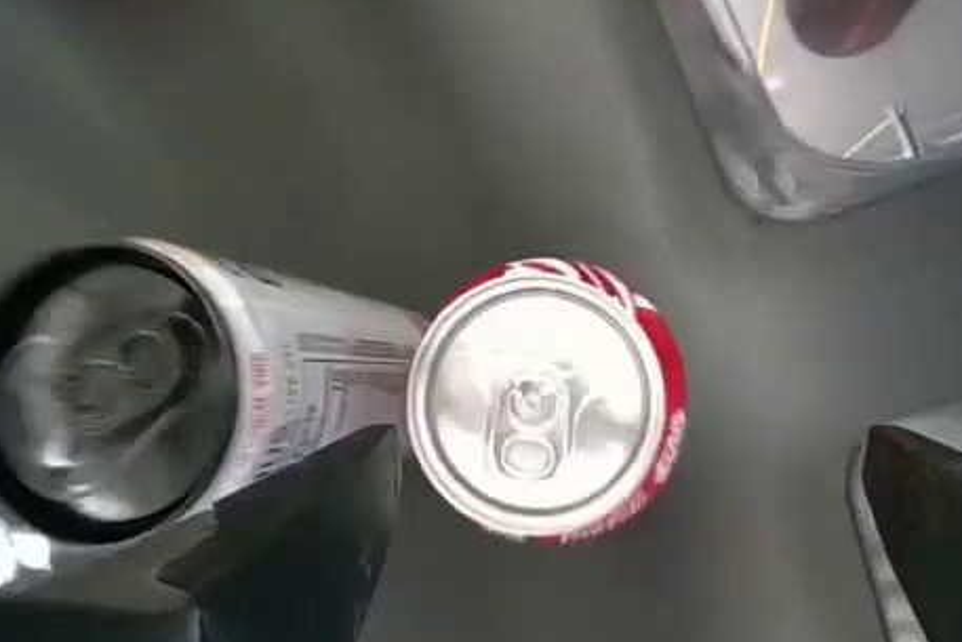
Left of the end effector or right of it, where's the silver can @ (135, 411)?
left
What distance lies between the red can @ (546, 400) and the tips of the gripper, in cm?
approximately 3.1 centimeters
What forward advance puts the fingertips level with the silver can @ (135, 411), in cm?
approximately 1.4 centimeters
